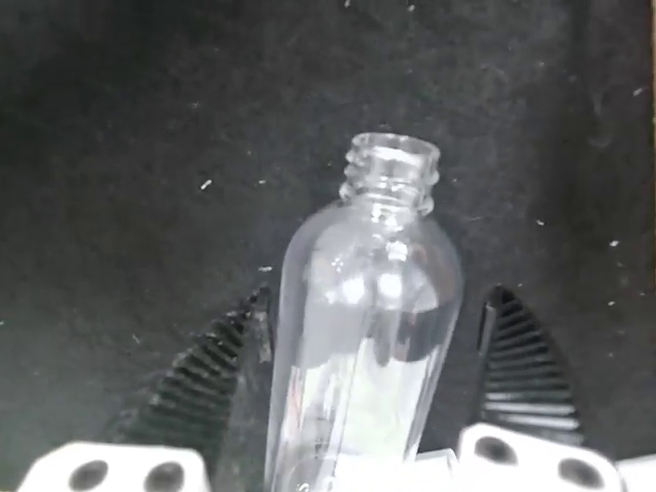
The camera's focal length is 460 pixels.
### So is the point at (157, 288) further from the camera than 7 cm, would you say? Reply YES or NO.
YES

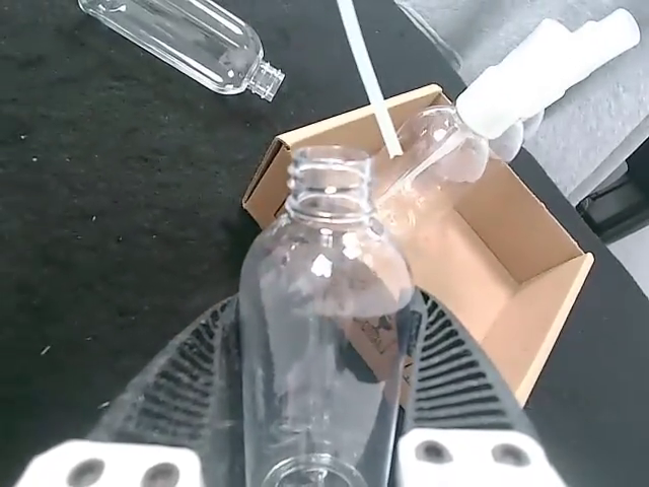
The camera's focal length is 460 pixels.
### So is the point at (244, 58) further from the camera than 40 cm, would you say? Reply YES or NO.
NO

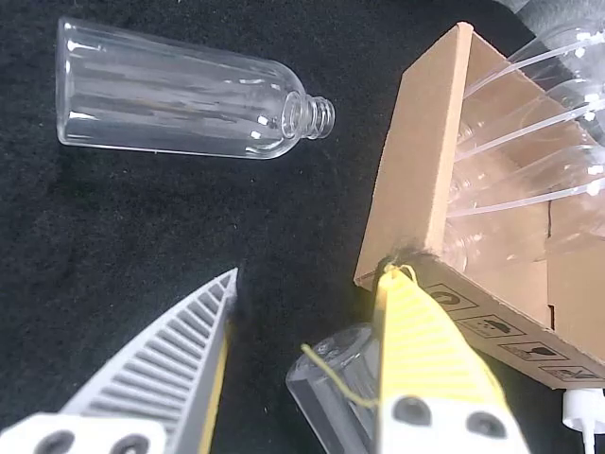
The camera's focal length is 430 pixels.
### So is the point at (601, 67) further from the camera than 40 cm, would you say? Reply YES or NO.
NO

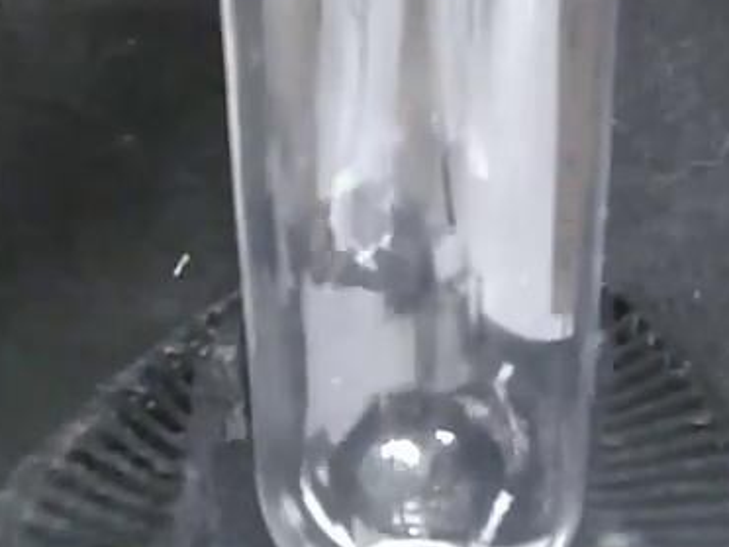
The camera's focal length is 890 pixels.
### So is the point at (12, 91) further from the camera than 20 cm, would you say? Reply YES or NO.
NO

